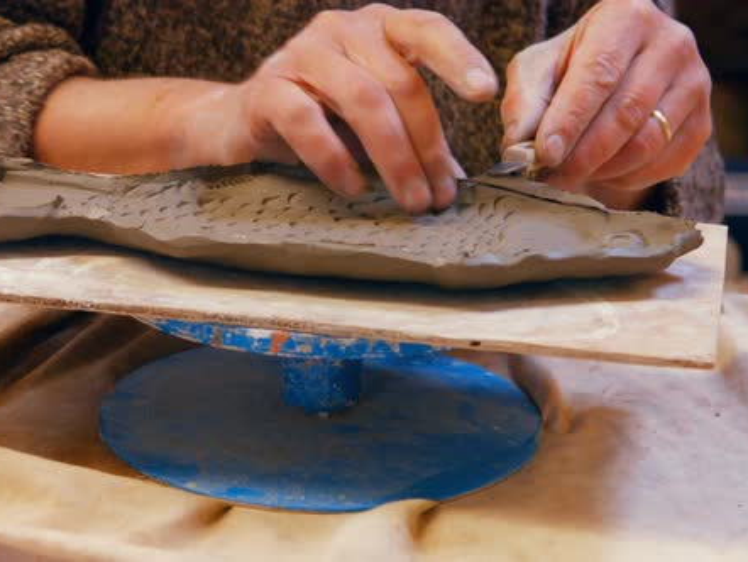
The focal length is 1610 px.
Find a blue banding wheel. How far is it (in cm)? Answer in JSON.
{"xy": [317, 454], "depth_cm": 78.2}
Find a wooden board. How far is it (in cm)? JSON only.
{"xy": [320, 307], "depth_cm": 70.1}
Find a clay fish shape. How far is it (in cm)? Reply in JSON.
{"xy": [315, 227], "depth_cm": 75.3}
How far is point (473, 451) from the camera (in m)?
0.789
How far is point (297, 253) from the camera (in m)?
0.716
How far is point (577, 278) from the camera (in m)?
0.728
